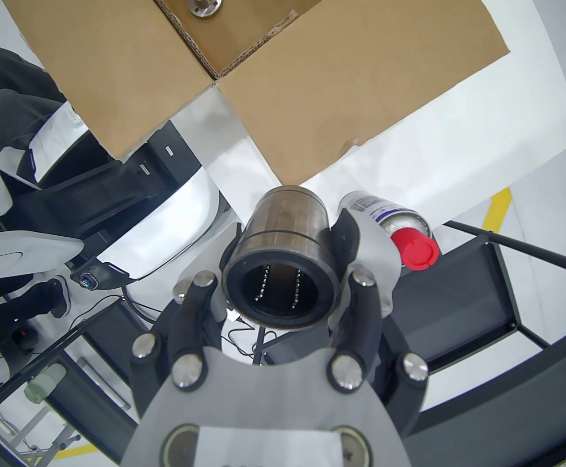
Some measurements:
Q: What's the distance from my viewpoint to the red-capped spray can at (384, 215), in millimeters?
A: The red-capped spray can at (384, 215) sits about 218 millimeters away.
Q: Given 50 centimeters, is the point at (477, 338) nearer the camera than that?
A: No
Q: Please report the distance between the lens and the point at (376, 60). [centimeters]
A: 16.9 centimeters from the camera.
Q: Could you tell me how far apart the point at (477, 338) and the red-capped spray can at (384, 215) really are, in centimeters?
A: ~81.3 centimeters
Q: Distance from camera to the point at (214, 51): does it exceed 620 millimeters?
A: No
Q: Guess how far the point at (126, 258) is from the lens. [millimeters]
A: Looks like 720 millimeters.
